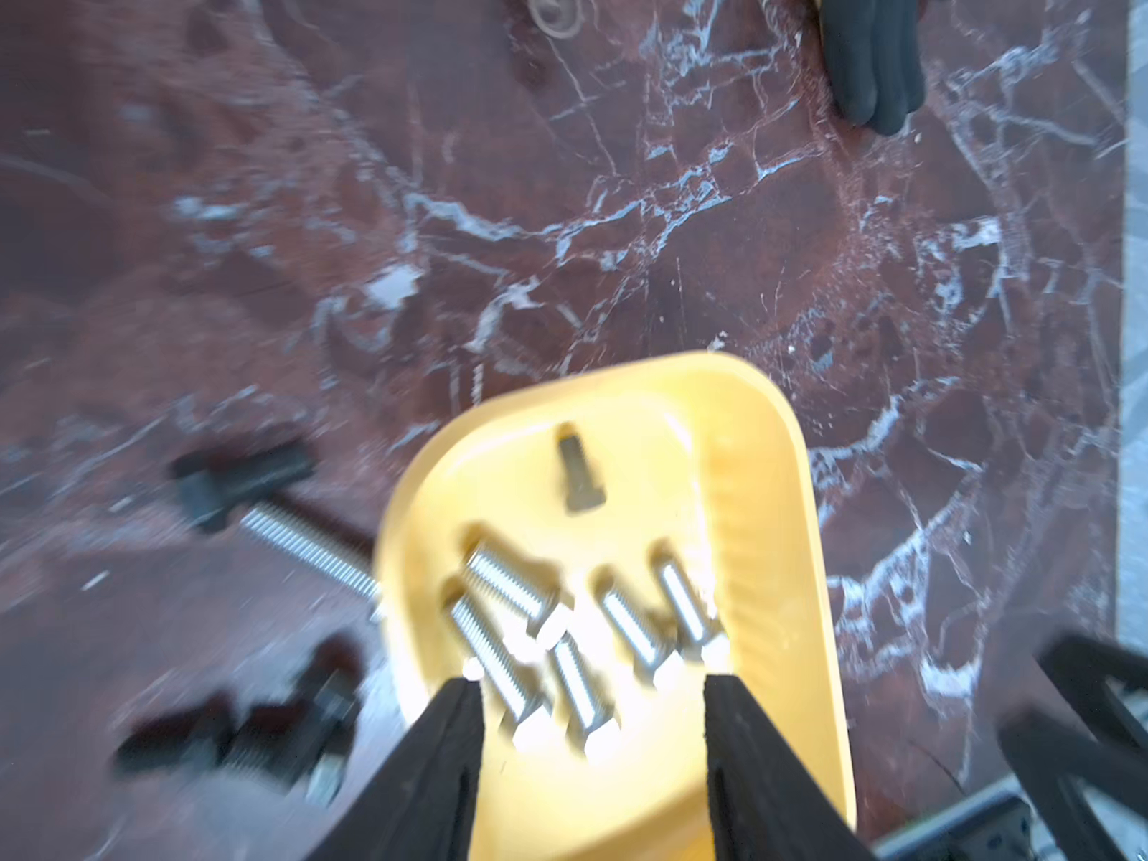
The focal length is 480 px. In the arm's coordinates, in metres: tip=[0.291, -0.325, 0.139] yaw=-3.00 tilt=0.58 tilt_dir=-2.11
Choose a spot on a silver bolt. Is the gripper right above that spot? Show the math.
Silver bolt: at (491, 569)
Going straight down, the gripper lands at: (487, 550)
Error right in the image ≈ 0.002 m
Error up in the image ≈ -0.008 m
Image right, in the arm's axes = (cos(yaw), sin(yaw)) = (cos(-3.00), sin(-3.00)) = (-0.990, -0.141)
Image up, in the arm's axes = (-sin(yaw), cos(yaw)) = (0.141, -0.990)
Move = error right * image right + error up * image up = 0.002 * (-0.990, -0.141) + (-0.008) * (0.141, -0.990) = (-0.003, 0.008) m
New position = tip + move = (0.291, -0.325) + (-0.003, 0.008) = (0.288, -0.317) m
Distance to move = sqrt((-0.003)^2 + 0.008^2) = 0.009 m
Lined up (within 0.02 m)? 0.009 < 0.02, so yes
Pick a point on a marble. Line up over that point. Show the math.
Marble: at (262, 222)
Going straight down, the gripper lands at: (487, 550)
Error right in the image ≈ -0.080 m
Error up in the image ≈ 0.120 m
Image right, in the arm's axes = (cos(yaw), sin(yaw)) = (cos(-3.00), sin(-3.00)) = (-0.990, -0.141)
Image up, in the arm's axes = (-sin(yaw), cos(yaw)) = (0.141, -0.990)
Move = error right * image right + error up * image up = -0.080 * (-0.990, -0.141) + 0.120 * (0.141, -0.990) = (0.096, -0.108) m
New position = tip + move = (0.291, -0.325) + (0.096, -0.108) = (0.387, -0.433) m
Distance to move = sqrt(0.096^2 + (-0.108)^2) = 0.144 m
Lined up already (within 0.02 m)? 0.144 >= 0.02, so no
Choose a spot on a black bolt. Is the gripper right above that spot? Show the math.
Black bolt: at (219, 488)
Going straight down, the gripper lands at: (487, 550)
Error right in the image ≈ -0.090 m
Error up in the image ≈ 0.030 m
Image right, in the arm's axes = (cos(yaw), sin(yaw)) = (cos(-3.00), sin(-3.00)) = (-0.990, -0.141)
Image up, in the arm's axes = (-sin(yaw), cos(yaw)) = (0.141, -0.990)
Move = error right * image right + error up * image up = -0.090 * (-0.990, -0.141) + 0.030 * (0.141, -0.990) = (0.093, -0.017) m
New position = tip + move = (0.291, -0.325) + (0.093, -0.017) = (0.384, -0.342) m
Distance to move = sqrt(0.093^2 + (-0.017)^2) = 0.095 m
Lined up (within 0.02 m)? 0.095 >= 0.02, so no
